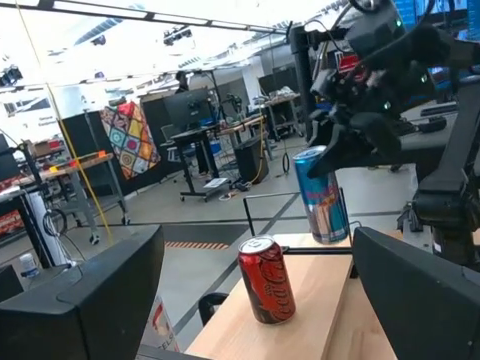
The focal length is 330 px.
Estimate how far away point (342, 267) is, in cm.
58.1
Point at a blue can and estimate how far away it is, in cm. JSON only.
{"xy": [322, 195], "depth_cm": 46.9}
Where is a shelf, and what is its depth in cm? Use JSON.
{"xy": [327, 299], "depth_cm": 50.6}
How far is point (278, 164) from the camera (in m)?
5.15
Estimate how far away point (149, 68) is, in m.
5.59
